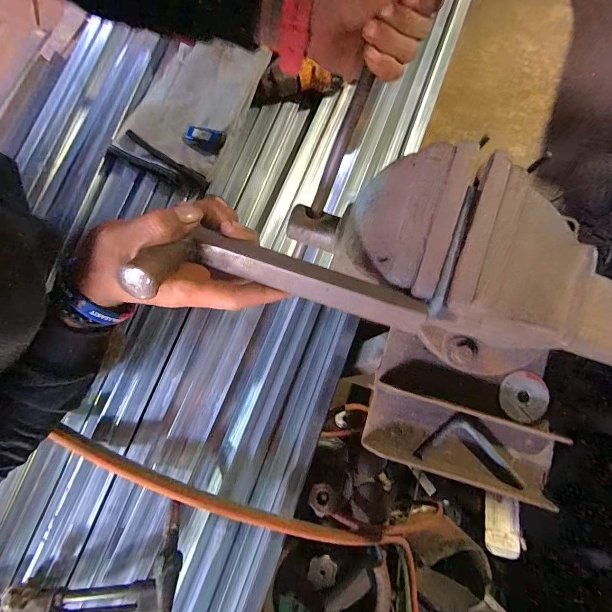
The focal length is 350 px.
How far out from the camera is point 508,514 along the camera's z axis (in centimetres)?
97.1

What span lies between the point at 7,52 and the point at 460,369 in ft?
6.608

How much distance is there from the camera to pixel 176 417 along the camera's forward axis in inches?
18.71

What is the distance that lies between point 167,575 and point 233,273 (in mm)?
360

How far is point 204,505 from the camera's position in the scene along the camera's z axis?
0.429 m

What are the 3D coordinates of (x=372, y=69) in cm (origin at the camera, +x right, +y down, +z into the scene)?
(5.8, -20.7, 30.7)

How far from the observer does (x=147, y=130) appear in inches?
22.80

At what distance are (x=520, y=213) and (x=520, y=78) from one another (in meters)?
1.605

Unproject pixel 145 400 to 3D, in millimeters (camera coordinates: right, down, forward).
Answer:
(-219, 129, 480)

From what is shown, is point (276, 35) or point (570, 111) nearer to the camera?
point (276, 35)

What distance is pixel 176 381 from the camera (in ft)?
1.603

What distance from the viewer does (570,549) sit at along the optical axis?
0.883 meters

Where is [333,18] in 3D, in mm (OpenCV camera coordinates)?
(23, -241, 294)

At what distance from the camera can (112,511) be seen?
449 mm

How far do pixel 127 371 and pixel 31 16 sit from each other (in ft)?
5.331

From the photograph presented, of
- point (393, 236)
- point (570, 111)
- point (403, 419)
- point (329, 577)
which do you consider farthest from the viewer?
point (570, 111)

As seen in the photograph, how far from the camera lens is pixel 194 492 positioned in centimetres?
44.3

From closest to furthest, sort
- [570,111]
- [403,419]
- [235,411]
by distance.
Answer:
[403,419] < [235,411] < [570,111]

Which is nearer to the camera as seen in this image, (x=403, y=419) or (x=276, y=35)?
(x=276, y=35)

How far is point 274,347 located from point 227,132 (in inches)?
13.16

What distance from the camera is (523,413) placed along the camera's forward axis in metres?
0.443

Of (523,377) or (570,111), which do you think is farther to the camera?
(570,111)

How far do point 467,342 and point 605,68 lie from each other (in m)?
1.989
